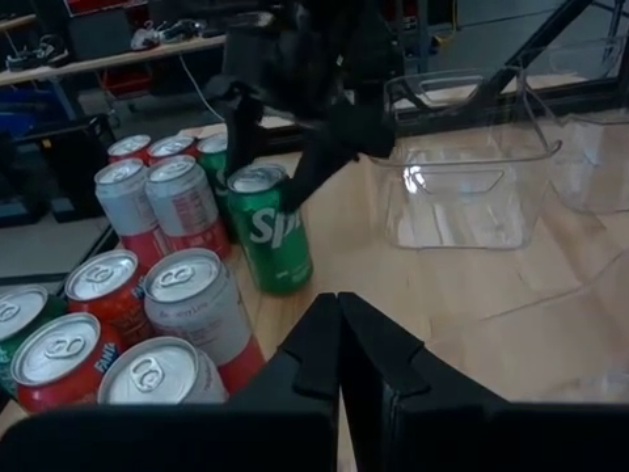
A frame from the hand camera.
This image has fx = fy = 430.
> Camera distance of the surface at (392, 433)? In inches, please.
2.5 in from the camera.
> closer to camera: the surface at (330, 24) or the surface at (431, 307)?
The surface at (330, 24) sits closer.
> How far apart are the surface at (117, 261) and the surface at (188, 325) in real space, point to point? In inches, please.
About 3.6 in apart.
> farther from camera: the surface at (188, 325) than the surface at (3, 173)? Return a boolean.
false
